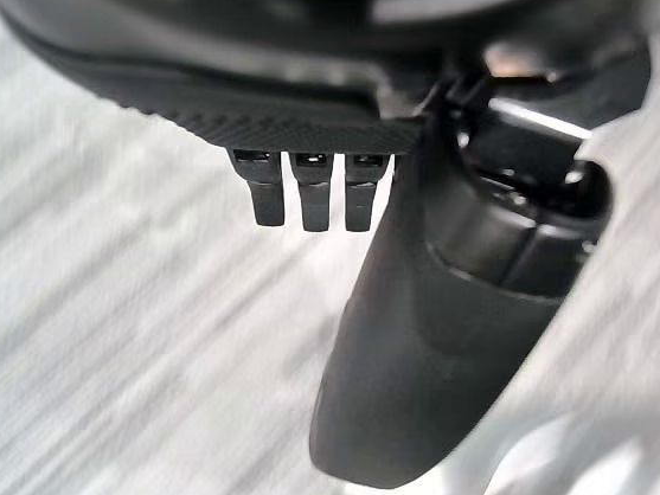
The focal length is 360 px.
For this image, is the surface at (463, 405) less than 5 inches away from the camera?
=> Yes
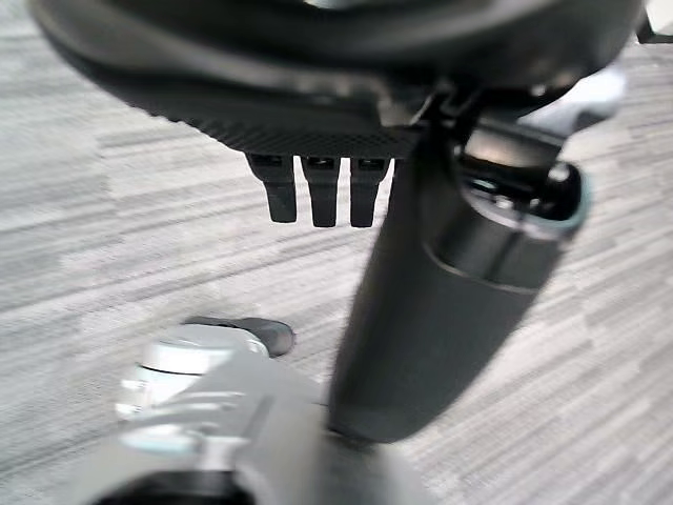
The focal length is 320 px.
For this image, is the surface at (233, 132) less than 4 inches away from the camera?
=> Yes
